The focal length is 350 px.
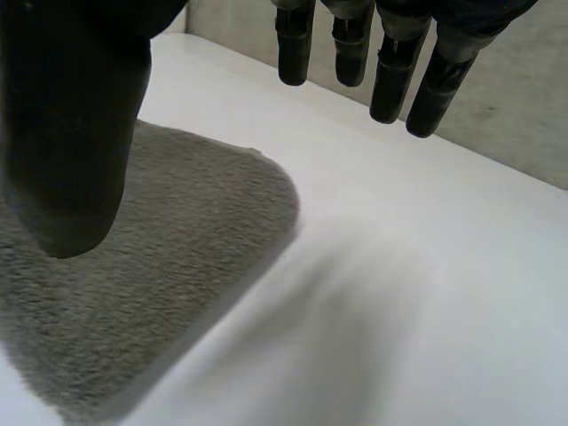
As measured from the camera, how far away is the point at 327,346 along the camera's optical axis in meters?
0.253

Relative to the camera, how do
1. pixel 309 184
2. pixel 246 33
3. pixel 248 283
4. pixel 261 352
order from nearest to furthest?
pixel 261 352 < pixel 248 283 < pixel 309 184 < pixel 246 33

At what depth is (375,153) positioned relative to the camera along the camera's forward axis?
54.1cm

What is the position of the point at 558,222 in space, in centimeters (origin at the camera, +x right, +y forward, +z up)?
(38.6, 48.1, -1.7)

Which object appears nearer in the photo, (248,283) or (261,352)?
(261,352)

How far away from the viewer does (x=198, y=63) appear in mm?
757

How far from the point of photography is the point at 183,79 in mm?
668

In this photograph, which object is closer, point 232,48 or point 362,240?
point 362,240

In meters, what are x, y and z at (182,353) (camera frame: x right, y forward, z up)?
(-0.065, 0.231, -0.095)

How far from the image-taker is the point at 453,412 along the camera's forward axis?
228 millimetres

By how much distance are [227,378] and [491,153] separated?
2.016 feet

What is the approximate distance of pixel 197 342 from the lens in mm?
238

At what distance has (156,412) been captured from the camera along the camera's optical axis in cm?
19.9

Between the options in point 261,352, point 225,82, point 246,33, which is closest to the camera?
point 261,352

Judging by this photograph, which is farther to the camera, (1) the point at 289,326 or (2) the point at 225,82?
(2) the point at 225,82

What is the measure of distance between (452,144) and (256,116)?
1.208ft

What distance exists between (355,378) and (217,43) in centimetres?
90.0

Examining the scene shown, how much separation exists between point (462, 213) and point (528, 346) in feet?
0.653

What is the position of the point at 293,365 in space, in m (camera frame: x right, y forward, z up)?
(0.008, 0.237, -0.105)

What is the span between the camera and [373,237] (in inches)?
14.47

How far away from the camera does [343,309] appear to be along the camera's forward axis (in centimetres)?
28.4

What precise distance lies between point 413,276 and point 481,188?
0.272m

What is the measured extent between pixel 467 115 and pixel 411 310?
47.7 centimetres
